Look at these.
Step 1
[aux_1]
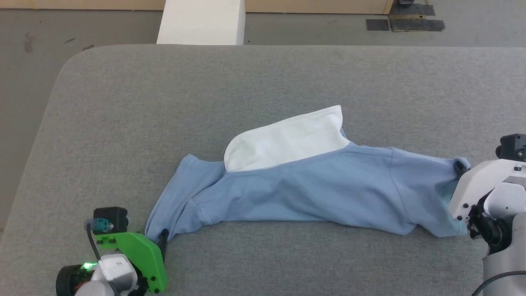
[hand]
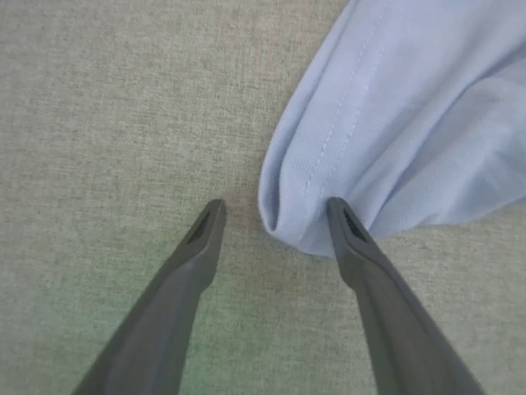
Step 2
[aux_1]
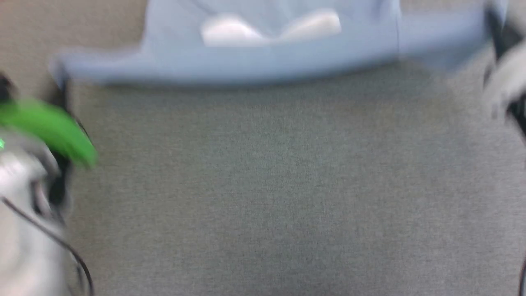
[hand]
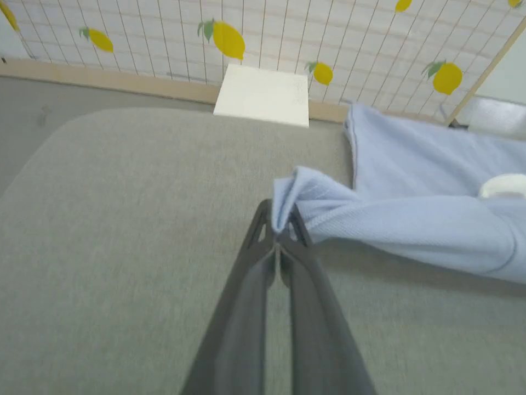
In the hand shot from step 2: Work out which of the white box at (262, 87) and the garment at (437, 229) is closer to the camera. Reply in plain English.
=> Of the white box at (262, 87) and the garment at (437, 229), nearest the camera position is the garment.
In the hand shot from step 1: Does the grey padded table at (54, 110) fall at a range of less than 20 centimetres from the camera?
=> Yes
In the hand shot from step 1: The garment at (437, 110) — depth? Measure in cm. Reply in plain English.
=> Looking through the camera, the garment at (437, 110) is about 9.7 centimetres away.
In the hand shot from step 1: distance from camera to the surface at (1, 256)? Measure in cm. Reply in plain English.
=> The distance between the lens and the surface at (1, 256) is 9.7 centimetres.
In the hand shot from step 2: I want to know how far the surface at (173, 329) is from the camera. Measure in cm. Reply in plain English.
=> Looking through the camera, the surface at (173, 329) is about 16.0 centimetres away.
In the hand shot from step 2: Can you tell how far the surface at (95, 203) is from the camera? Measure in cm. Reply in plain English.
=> The surface at (95, 203) lies at roughly 21.0 centimetres from the camera.
